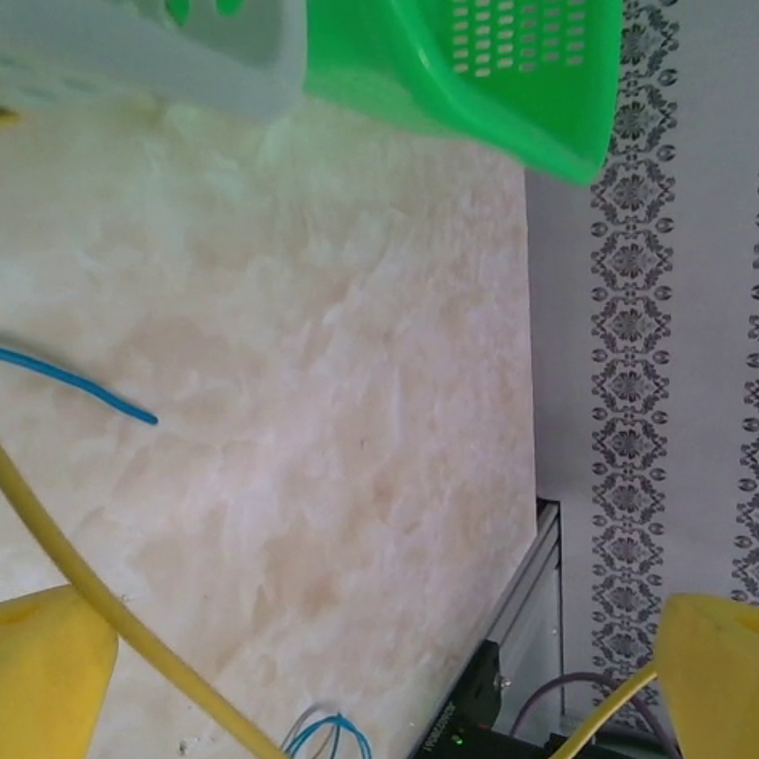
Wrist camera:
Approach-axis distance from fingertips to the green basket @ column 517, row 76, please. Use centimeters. The green basket @ column 517, row 76 is 30.6cm ahead.
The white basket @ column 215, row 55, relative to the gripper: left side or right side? Easy: left.
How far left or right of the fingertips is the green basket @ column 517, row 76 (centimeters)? From here, 7.0cm right.
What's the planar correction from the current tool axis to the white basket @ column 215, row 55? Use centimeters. Shift 3.0cm left and 7.6cm up.
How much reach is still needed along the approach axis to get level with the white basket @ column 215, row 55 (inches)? 2.2in or so.
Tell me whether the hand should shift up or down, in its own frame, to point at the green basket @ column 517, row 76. The gripper should go up.
